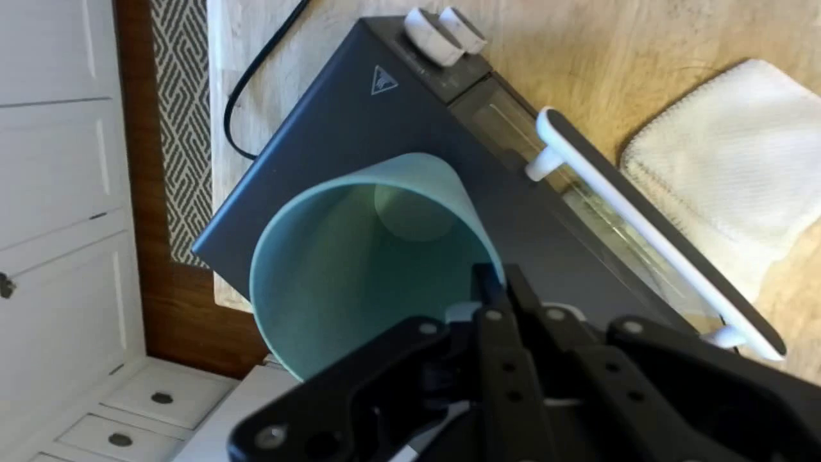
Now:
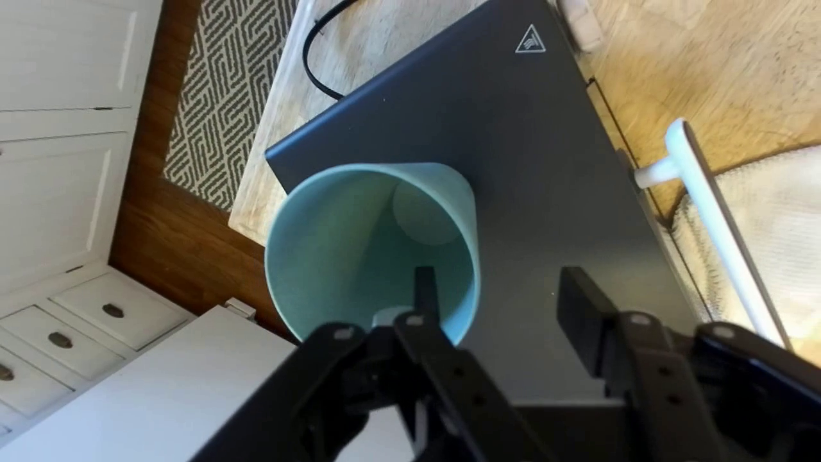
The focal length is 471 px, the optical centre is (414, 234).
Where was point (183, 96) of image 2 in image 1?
[167, 181]
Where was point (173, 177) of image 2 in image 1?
[181, 258]
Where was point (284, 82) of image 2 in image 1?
[220, 158]
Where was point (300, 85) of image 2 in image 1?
[235, 158]
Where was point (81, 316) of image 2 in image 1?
[134, 411]
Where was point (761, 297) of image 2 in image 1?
[680, 253]
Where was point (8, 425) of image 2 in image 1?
out of view
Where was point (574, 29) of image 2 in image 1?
[426, 52]
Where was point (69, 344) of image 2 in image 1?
[129, 441]
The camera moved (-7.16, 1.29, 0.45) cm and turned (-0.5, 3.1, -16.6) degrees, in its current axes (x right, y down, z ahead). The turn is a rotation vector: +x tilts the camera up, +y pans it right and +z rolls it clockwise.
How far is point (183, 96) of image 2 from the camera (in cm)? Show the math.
In image 1: (167, 181)
Lens distortion: small
Corrected for the turn = (167, 181) rotated by (0.5, -3.1, 16.6) degrees = (161, 101)
Parallax in x = 161 − 183 = -22 px
Pixels from centre = 161 − 414 = -253 px
Depth = (focal length × move right − pixels from centre × move ahead) ÷ parallax = (471 × (-7.16) − (-253) × 0.45) ÷ (-22) = (-3372.36 − (-113.85)) ÷ (-22) = -3258.51 ÷ (-22) = 148.1 cm
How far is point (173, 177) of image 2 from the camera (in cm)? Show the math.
In image 1: (181, 258)
Lens distortion: small
Corrected for the turn = (181, 258) rotated by (0.5, -3.1, 16.6) degrees = (152, 181)
Parallax in x = 152 − 173 = -21 px
Pixels from centre = 152 − 414 = -262 px
Depth = (focal length × move right − pixels from centre × move ahead) ÷ parallax = (471 × (-7.16) − (-262) × 0.45) ÷ (-21) = (-3372.36 − (-117.9)) ÷ (-21) = -3254.46 ÷ (-21) = 155.0 cm
